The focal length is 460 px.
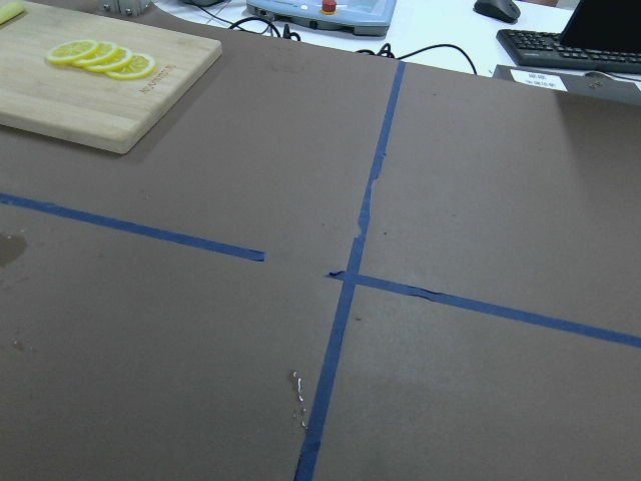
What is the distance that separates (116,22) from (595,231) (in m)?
0.615

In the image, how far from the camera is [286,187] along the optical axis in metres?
0.436

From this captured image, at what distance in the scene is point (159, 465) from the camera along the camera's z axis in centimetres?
26.1

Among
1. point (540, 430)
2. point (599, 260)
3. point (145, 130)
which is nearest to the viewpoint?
point (540, 430)

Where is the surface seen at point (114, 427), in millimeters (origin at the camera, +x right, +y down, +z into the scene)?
(-122, 111, 273)

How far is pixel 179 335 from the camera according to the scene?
319 mm

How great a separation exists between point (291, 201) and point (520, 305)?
0.693 ft

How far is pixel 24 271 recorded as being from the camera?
0.344 metres

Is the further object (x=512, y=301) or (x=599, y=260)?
(x=599, y=260)

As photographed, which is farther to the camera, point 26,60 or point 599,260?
point 26,60

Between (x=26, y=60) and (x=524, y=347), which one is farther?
(x=26, y=60)

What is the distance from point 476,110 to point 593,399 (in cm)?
36.6

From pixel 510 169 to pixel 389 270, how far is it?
0.208 m

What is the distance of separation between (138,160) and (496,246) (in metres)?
0.340

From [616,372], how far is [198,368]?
29.4 centimetres

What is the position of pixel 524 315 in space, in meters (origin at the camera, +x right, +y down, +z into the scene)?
(0.157, 0.059, 0.359)

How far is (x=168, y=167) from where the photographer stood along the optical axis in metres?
0.439

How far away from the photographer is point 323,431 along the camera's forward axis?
283 millimetres

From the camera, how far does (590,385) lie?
323 millimetres

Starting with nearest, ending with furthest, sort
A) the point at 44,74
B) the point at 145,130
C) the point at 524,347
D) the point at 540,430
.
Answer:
the point at 540,430
the point at 524,347
the point at 145,130
the point at 44,74

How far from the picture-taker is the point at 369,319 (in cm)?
34.3

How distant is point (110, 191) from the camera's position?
41.0 centimetres

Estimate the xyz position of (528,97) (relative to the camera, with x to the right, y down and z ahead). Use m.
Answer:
(0.268, -0.183, 0.601)
